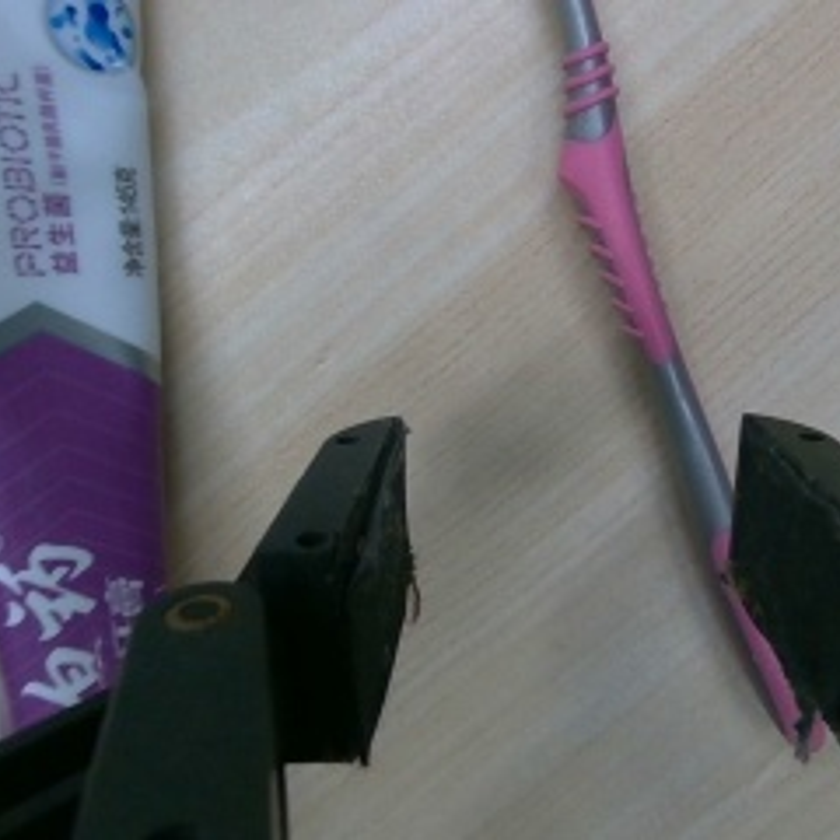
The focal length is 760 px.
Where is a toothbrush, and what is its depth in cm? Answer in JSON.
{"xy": [596, 173], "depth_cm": 12.1}
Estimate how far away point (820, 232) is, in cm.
13.4
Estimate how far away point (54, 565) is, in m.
0.10
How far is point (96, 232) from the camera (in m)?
0.11
